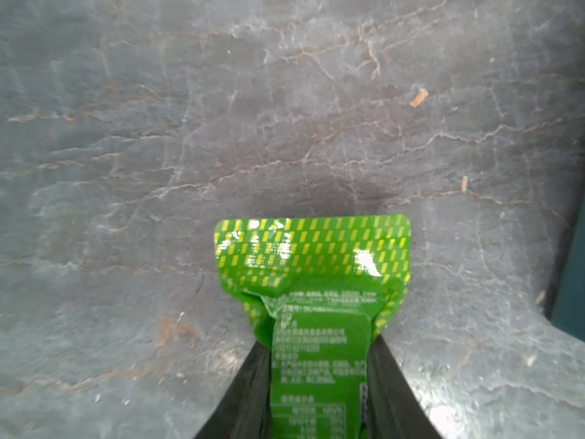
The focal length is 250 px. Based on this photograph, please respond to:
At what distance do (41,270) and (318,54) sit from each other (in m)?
0.147

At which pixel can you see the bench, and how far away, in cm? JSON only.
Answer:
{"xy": [112, 152], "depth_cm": 11.2}

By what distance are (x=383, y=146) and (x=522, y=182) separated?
61mm

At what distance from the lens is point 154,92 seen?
11.1 centimetres

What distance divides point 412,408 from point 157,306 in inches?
3.95

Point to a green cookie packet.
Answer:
(312, 258)

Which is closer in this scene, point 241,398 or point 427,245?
point 241,398

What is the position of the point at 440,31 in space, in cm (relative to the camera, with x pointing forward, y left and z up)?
(9.9, -6.5, 7.7)

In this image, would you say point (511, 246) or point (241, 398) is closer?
point (241, 398)

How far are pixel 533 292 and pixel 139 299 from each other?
16.6 centimetres

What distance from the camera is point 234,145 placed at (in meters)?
0.107

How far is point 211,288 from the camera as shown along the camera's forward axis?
0.353 feet

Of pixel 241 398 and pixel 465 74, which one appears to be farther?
pixel 465 74

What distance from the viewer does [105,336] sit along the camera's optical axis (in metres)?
0.112

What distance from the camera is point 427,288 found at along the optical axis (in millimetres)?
99

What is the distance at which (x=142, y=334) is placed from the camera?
0.362ft

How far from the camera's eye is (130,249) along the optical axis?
0.365 feet

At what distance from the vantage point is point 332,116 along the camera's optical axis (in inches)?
4.08

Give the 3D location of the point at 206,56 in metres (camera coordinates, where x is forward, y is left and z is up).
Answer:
(0.109, 0.037, 0.066)
